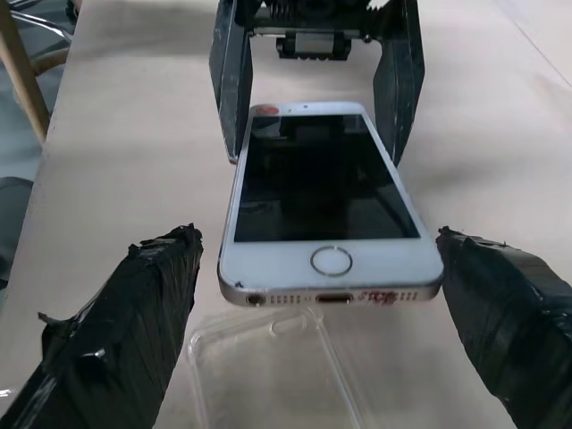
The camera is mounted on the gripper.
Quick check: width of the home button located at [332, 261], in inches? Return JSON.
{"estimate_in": 0.4}
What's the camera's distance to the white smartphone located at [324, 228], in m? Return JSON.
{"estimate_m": 0.107}
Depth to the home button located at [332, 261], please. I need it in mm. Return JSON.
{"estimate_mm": 96}
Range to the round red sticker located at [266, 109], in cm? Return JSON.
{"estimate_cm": 16.5}
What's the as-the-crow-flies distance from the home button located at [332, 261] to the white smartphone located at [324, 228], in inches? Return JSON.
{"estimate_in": 0.5}
